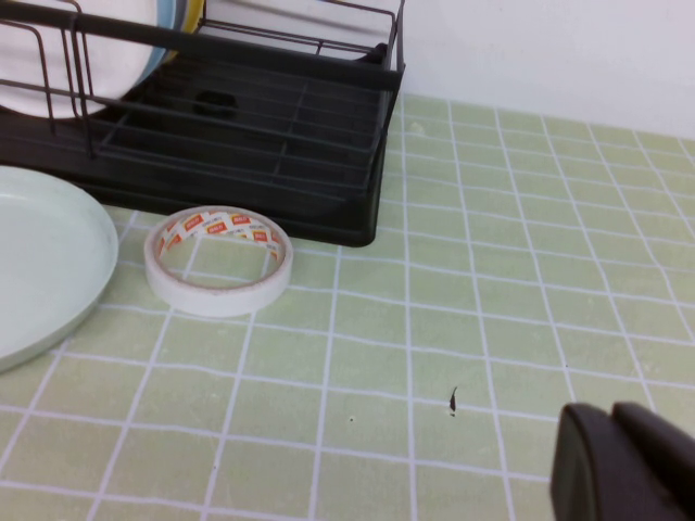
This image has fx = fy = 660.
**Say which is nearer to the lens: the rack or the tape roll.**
The tape roll.

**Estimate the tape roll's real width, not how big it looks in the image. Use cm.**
8.4 centimeters.

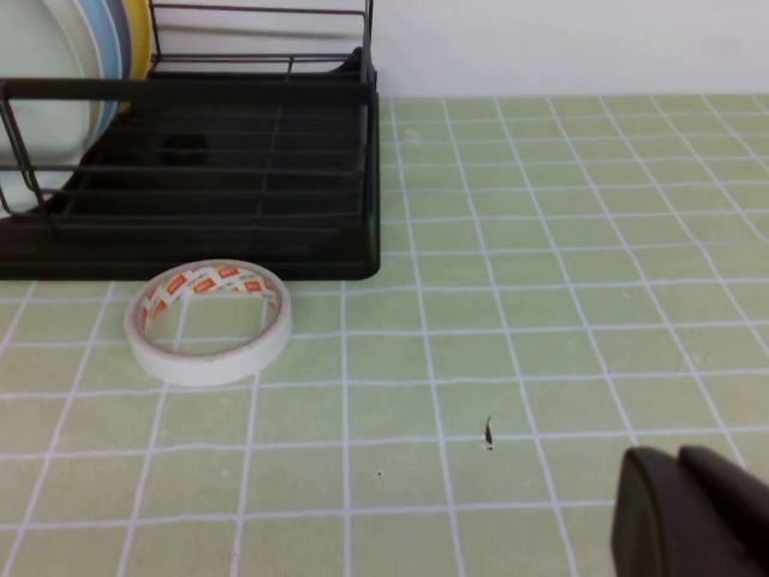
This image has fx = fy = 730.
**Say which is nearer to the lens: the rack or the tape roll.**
The tape roll.

